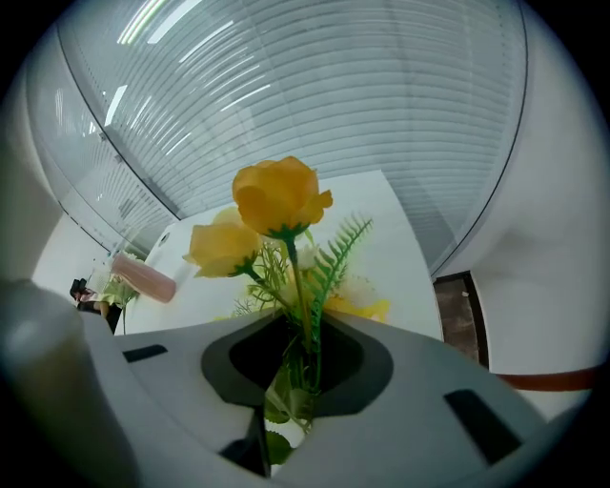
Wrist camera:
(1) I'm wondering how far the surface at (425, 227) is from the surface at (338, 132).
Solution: about 37.7 centimetres
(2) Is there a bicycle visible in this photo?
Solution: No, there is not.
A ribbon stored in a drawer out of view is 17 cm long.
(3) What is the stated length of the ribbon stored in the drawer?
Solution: The ribbon is stated to be 17 cm long.
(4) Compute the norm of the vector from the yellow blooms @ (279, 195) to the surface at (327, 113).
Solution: about 24.4 centimetres
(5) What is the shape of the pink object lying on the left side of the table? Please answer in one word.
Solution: Cylindrical
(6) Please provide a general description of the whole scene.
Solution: A wide-angle view shows yellow flowers with green stems and leaves held near the opening of a grey gripper. Behind them is a white table with a pink object lying on it. Panels with horizontal blinds stand in the background, with bright ceiling lights reflected in them.
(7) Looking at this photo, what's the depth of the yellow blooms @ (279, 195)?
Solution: about 6.6 centimetres
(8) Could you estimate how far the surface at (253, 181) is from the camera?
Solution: about 6.4 centimetres
